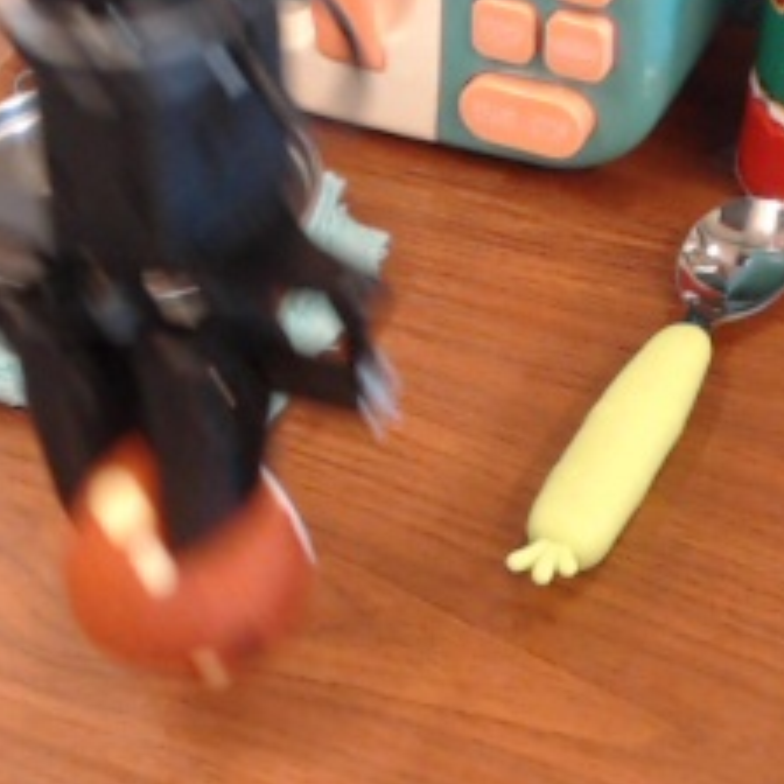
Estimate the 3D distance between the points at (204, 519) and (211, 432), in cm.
2.2
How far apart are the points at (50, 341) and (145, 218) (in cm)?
3.6
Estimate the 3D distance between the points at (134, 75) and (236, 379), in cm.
6.1
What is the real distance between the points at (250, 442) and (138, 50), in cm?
9.2
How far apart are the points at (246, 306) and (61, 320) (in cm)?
3.8
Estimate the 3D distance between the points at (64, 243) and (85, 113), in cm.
2.8
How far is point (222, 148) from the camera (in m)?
0.394
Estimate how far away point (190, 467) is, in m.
0.408
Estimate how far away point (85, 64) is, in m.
0.373
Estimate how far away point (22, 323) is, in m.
0.409
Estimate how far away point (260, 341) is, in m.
0.403
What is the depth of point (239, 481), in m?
0.433
